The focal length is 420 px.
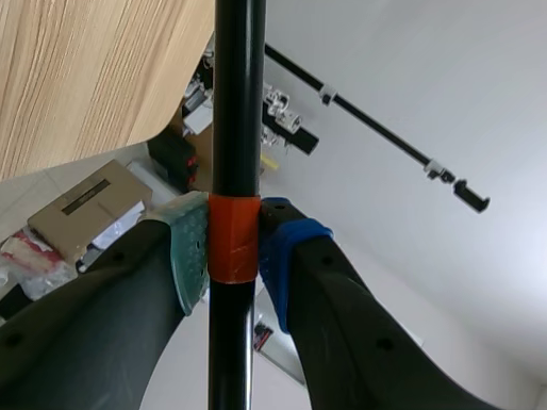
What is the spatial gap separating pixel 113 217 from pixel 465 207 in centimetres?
148.3

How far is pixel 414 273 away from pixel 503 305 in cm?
45.8

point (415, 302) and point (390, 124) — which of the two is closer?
point (390, 124)

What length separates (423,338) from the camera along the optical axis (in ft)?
7.677

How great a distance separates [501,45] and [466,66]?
0.385 ft

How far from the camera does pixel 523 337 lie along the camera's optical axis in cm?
208.0

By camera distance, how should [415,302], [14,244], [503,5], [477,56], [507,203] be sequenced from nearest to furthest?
[503,5], [477,56], [507,203], [14,244], [415,302]

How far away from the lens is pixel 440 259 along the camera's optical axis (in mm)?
2043

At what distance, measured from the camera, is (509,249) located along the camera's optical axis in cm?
168.3

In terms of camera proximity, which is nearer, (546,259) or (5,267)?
(546,259)

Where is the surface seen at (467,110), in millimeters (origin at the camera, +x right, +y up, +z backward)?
(627, 306, -1332)

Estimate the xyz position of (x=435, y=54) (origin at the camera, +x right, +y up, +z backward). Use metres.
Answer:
(0.497, 0.460, -1.260)

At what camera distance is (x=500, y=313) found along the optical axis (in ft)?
6.751

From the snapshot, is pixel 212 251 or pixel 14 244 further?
pixel 14 244

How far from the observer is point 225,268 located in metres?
0.112

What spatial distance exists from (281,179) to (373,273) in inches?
30.14

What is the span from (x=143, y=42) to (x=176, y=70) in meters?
0.079

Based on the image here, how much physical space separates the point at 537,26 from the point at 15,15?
120.3 centimetres

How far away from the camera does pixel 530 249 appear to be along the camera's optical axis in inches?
63.42

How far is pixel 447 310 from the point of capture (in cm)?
234.5

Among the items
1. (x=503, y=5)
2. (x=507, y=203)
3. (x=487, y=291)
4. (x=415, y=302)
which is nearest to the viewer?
(x=503, y=5)

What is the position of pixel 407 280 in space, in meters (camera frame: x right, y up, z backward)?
(0.763, -0.432, -2.383)

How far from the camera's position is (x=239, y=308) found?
115 millimetres
